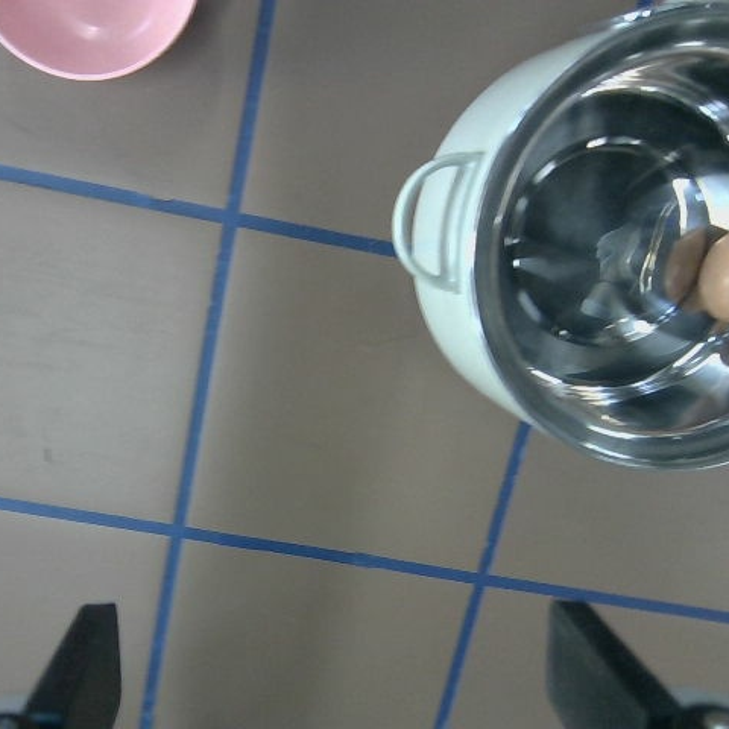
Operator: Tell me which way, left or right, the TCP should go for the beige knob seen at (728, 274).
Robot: Right
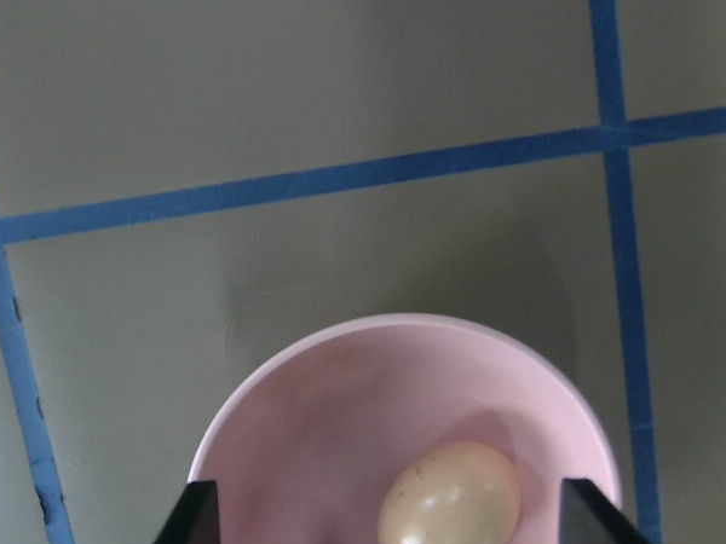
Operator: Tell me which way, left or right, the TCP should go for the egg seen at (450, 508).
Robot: Right
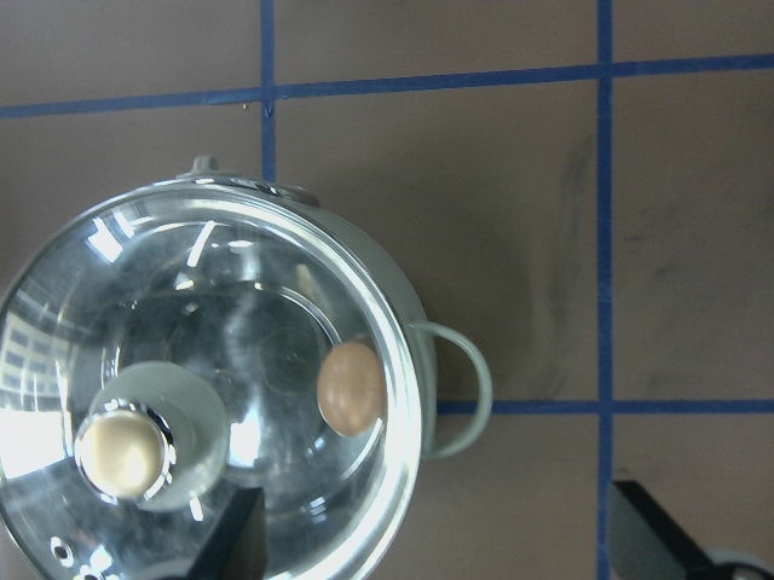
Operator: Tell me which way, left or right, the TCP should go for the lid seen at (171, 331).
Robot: Left
